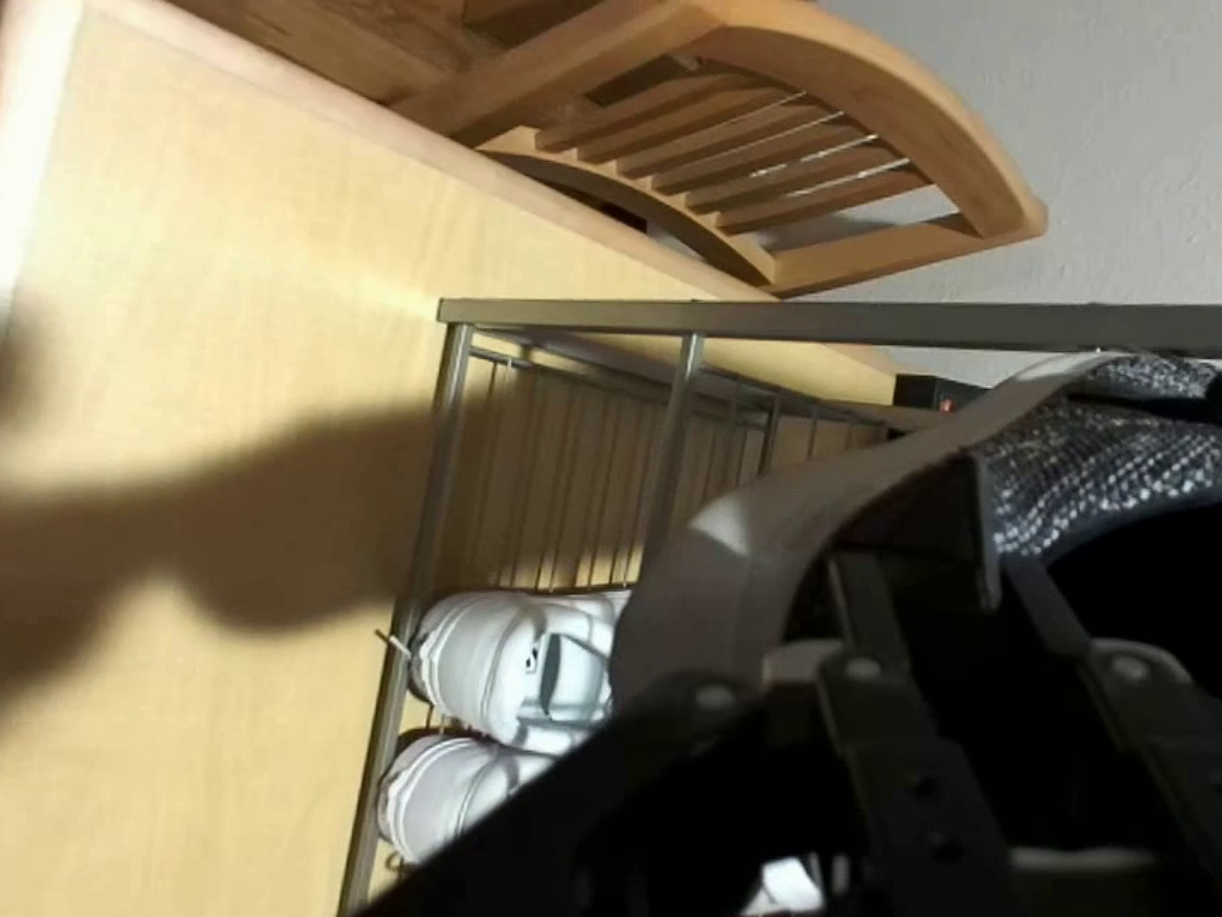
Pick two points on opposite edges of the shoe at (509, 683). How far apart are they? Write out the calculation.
Real size ~ 9.0 cm
Endpoints: (499, 740), (525, 593)
Size in pixels = sqrt((525 - 499)**2 + (740 - 593)**2) = 149 px
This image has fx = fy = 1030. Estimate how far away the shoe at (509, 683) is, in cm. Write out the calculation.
Distance = focal length * real size / size in pixels = 1030 * 9.0 / 149 = 62.2 cm
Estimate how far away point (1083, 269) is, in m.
1.086
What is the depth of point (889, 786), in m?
0.097
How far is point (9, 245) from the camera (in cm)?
47.1
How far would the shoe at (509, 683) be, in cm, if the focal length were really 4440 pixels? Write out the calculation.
Distance = focal length * real size / size in pixels = 4440 * 9.0 / 149 = 268.2 cm
